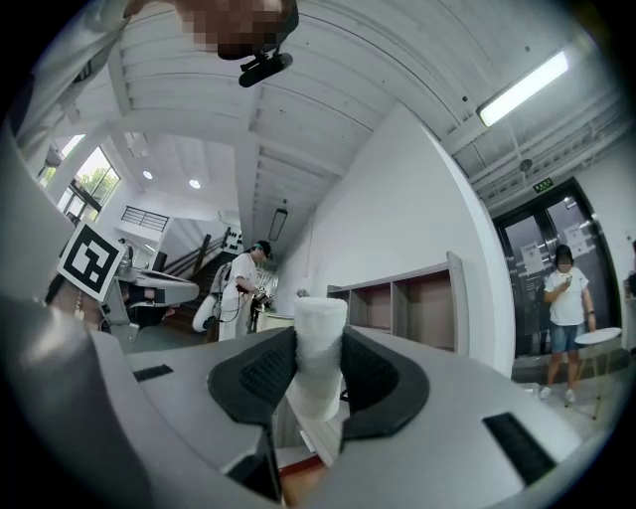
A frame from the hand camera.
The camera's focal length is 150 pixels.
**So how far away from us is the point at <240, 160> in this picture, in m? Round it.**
That's 1.67 m.

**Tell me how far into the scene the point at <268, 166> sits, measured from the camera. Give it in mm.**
1925 mm.

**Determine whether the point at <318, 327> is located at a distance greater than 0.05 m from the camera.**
yes

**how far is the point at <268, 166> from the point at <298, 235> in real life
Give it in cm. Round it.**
173 cm or so.

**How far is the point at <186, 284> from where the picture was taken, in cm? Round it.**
Approximately 17 cm.

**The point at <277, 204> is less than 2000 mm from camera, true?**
no

